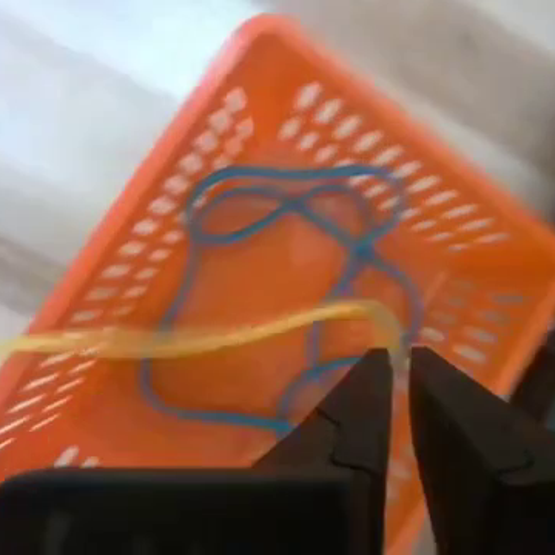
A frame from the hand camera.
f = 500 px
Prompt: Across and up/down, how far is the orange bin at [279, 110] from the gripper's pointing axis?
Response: left: 34mm and up: 50mm

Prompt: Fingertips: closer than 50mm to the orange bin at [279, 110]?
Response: no

